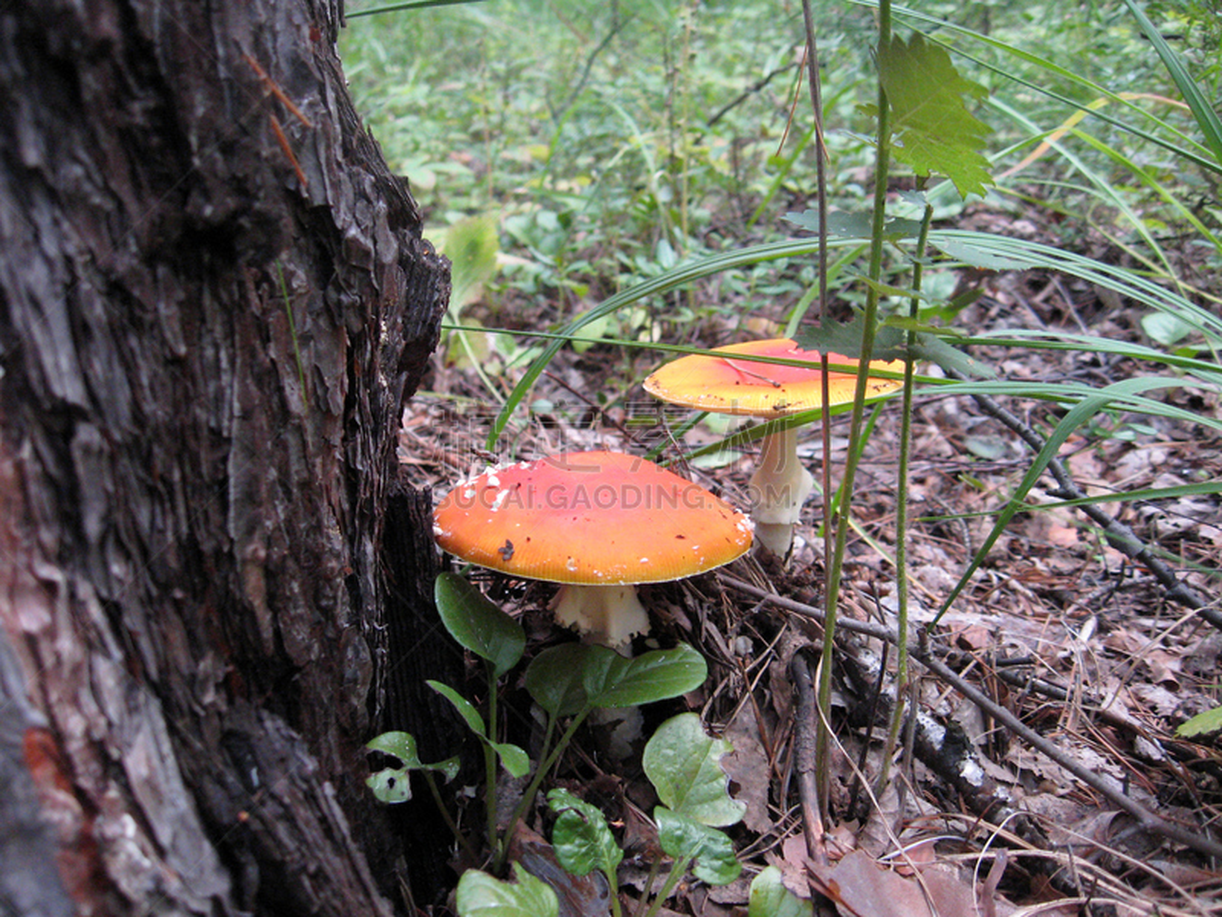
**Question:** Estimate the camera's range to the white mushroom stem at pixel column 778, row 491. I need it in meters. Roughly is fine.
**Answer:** 0.44

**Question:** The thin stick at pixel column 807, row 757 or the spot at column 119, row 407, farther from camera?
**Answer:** thin stick at pixel column 807, row 757

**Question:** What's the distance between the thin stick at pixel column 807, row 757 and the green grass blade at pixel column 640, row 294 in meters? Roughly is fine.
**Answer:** 0.19

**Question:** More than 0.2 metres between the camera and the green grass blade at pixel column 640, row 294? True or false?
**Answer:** true

